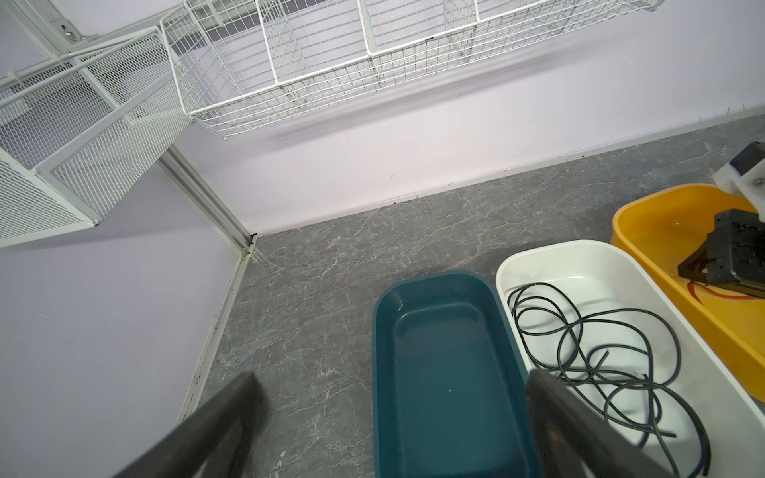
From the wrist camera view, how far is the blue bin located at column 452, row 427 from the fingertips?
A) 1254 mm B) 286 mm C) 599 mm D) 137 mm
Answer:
B
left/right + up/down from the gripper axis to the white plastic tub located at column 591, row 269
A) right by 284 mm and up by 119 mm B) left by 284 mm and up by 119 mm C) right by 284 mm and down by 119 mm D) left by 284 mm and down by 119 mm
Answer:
C
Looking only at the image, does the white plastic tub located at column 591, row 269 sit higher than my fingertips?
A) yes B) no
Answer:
A
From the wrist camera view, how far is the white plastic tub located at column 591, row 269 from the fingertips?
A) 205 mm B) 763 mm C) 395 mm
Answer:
C
